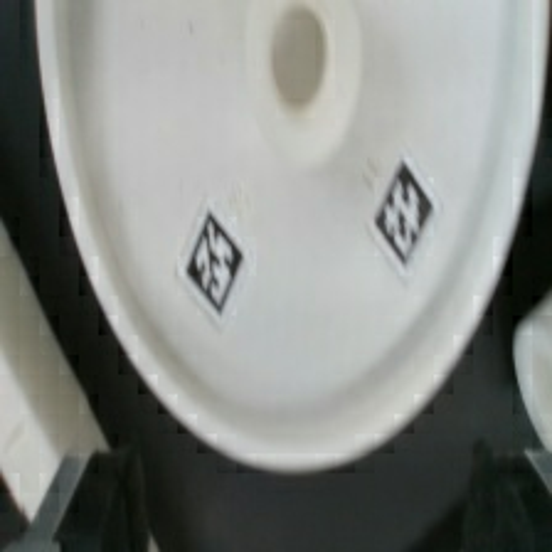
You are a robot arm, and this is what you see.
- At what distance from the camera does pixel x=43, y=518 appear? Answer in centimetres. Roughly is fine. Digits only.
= 7
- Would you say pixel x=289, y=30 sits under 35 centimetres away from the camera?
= Yep.
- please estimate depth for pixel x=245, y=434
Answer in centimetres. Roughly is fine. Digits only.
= 18
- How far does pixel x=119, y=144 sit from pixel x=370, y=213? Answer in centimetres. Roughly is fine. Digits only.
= 11
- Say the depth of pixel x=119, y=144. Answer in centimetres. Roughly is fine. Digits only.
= 17
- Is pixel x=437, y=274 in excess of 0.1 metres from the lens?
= Yep.
